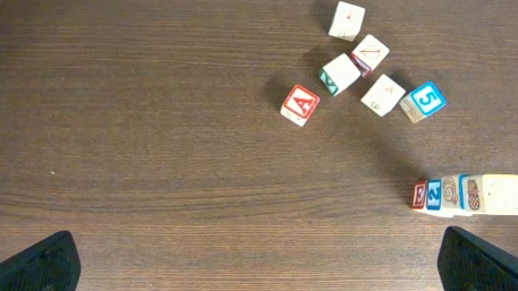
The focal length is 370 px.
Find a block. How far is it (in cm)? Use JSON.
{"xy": [347, 22], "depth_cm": 40.9}
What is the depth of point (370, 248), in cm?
38.4
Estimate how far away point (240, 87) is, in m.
0.421
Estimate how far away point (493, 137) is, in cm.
41.5
